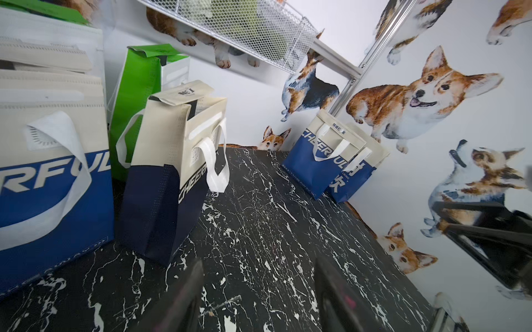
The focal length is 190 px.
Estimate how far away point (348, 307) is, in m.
0.064
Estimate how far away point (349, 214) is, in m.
0.754
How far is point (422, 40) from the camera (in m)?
0.662
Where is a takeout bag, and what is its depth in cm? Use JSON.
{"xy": [173, 160], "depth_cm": 24.3}
